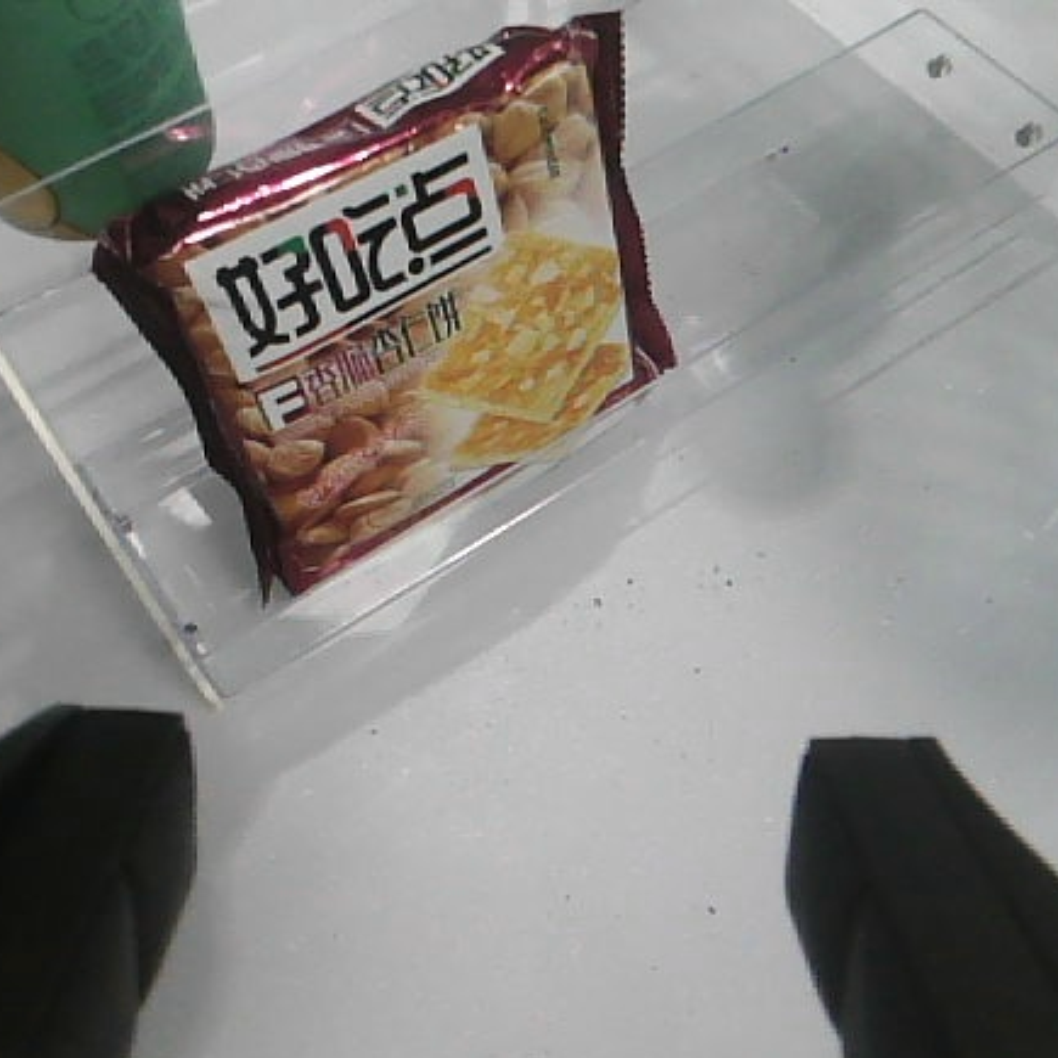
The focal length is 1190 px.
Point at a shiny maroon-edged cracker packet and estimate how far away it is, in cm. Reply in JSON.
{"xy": [397, 302], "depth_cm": 30.3}
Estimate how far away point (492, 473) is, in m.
0.357
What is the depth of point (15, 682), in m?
0.353
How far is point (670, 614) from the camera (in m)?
0.358
